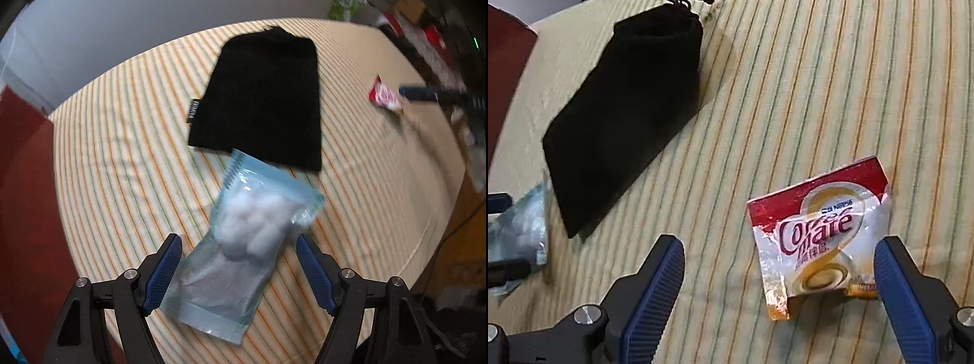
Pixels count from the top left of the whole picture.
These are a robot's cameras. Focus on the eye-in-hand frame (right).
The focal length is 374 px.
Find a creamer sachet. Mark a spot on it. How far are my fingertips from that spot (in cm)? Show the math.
Where the fingertips would meet: pixel (782, 249), depth ~ 12.9 cm
Creamer sachet: pixel (821, 246), depth ~ 14.2 cm
Forward = object depth - fingertip depth = 14.2 - 12.9 = 1.3 cm
Right of the fingertips ~ 1.5 cm
Down from the fingertips ~ 0.2 cm
Total distance = sqrt(forward**2 + right**2 + down**2) = sqrt(1.3**2 + 1.5**2 + 0.2**2) = 2.0 cm
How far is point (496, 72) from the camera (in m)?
0.335
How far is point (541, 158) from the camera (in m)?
0.281
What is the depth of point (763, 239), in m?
0.159
